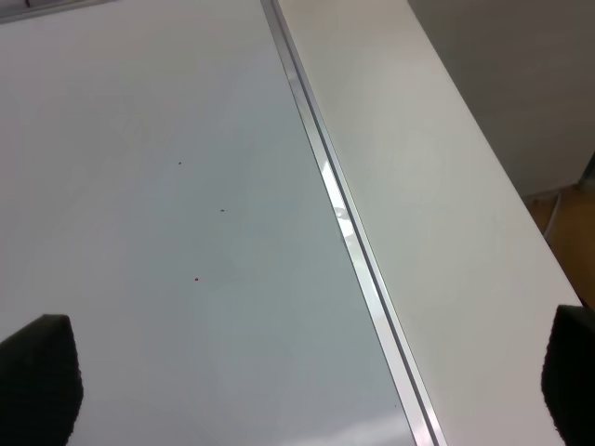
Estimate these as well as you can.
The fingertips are 23.7 cm off the table.
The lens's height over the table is 35.1 cm.
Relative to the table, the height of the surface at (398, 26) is 0.0 cm.
